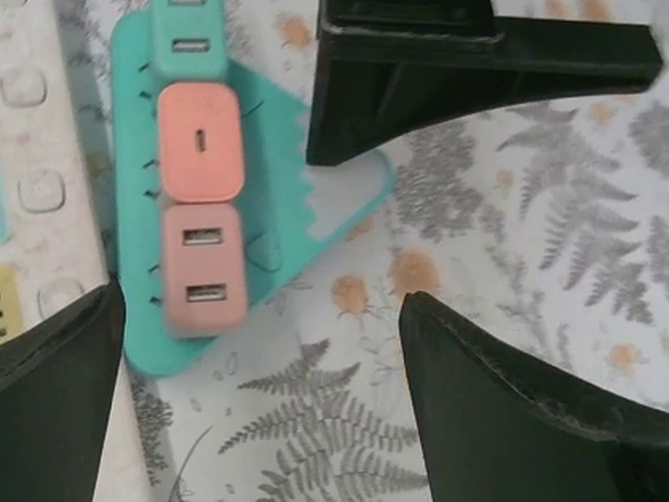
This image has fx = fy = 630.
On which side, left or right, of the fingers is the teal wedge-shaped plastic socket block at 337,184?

right

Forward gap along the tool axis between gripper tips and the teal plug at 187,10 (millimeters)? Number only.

118

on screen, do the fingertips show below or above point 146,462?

above

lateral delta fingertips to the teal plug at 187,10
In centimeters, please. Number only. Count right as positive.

-2.7

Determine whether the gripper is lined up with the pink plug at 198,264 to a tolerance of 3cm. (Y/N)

N

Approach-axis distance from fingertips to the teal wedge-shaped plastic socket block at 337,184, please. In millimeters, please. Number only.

101

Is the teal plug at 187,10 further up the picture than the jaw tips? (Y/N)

Y

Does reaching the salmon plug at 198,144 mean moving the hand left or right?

left

